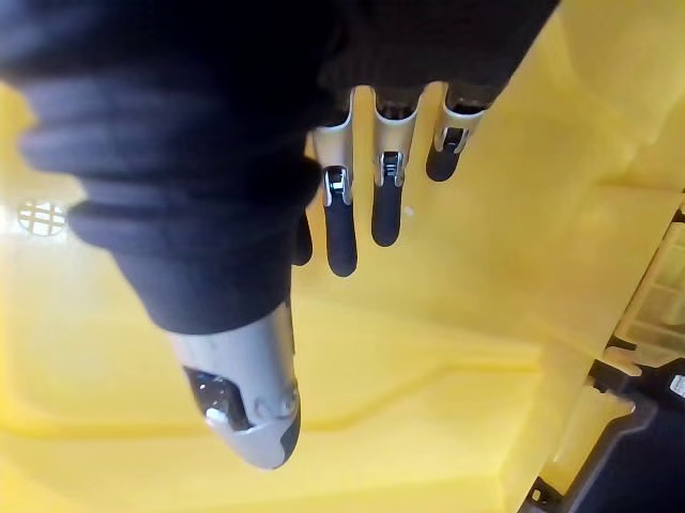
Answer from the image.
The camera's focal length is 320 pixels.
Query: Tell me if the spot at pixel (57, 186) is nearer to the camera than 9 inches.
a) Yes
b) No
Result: a
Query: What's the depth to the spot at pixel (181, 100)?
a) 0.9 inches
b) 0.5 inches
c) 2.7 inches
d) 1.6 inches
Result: d
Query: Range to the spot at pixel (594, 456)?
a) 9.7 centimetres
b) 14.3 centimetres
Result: b
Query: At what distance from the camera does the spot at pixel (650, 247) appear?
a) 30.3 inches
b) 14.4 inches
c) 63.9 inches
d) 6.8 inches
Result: d
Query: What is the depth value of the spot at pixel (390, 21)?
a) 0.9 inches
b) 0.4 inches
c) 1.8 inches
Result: c
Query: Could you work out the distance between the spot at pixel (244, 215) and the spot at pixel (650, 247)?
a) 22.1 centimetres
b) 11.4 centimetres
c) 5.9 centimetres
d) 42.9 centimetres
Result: a
